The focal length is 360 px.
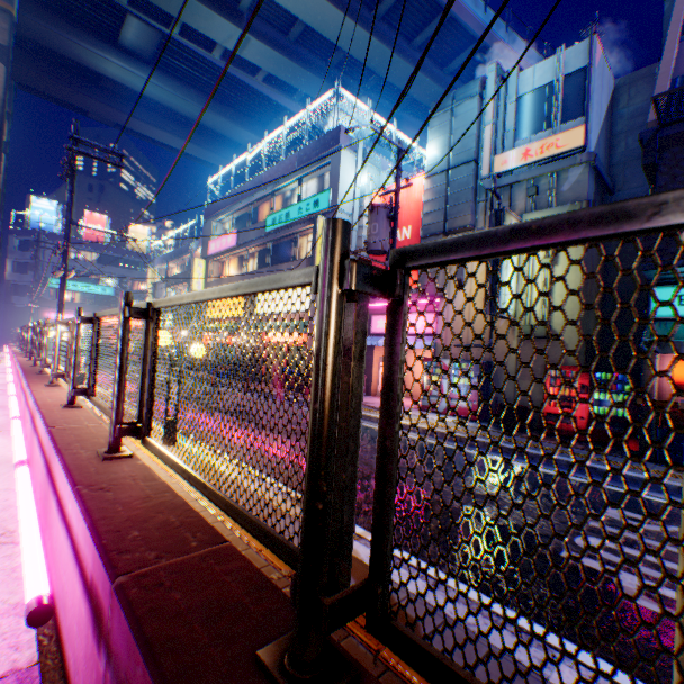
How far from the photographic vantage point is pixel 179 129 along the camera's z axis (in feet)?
130

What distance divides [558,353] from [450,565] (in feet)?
31.8

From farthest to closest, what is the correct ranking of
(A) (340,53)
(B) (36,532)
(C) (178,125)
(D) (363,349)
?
(C) (178,125) > (A) (340,53) > (B) (36,532) > (D) (363,349)

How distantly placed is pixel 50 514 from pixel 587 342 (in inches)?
558

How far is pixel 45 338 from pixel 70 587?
27.4 feet

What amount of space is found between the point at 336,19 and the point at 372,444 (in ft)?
88.6

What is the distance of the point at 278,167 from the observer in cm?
2115

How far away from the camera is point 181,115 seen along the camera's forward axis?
117 feet

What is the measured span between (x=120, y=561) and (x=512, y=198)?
14.6 m

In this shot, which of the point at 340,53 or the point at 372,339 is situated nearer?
the point at 372,339

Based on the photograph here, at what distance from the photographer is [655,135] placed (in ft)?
25.5

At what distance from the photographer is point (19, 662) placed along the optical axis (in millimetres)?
1833

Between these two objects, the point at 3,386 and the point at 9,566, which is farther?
the point at 3,386

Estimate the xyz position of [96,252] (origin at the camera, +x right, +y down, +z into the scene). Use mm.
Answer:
(-35695, -12976, 52857)

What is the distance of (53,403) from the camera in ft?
16.0

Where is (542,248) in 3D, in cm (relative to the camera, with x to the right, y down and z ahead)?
(45, -21, 81)

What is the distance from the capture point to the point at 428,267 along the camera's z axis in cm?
103

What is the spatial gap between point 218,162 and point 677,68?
1774 inches

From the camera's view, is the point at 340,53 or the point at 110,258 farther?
the point at 110,258

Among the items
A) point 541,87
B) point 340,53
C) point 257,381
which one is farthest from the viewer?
point 340,53

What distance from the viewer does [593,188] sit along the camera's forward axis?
38.3ft

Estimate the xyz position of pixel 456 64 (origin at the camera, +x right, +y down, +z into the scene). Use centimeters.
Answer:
(863, -2089, 2749)

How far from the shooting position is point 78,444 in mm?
3064
